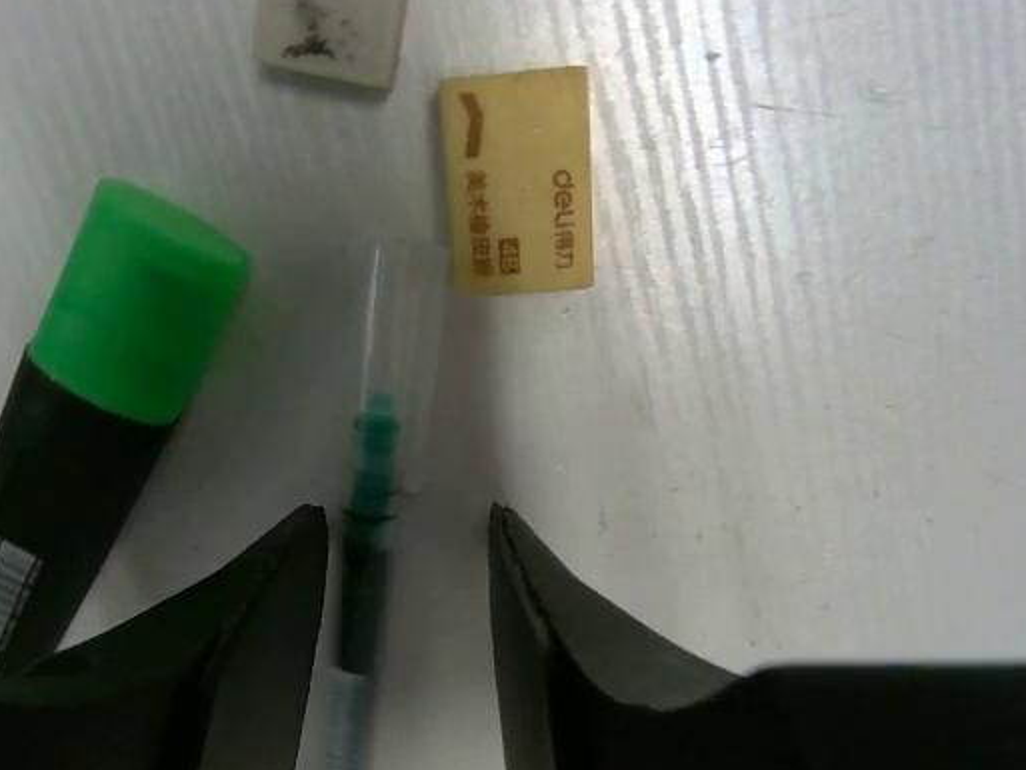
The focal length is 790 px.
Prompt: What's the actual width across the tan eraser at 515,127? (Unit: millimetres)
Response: I'd estimate 21 millimetres.

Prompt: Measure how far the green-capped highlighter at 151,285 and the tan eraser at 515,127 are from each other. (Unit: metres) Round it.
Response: ~0.06 metres

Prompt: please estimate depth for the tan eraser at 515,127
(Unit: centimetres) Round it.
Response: 11 centimetres or so.

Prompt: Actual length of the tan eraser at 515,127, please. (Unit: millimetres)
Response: 31 millimetres, roughly.

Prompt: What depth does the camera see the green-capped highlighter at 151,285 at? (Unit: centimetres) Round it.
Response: Close to 12 centimetres.

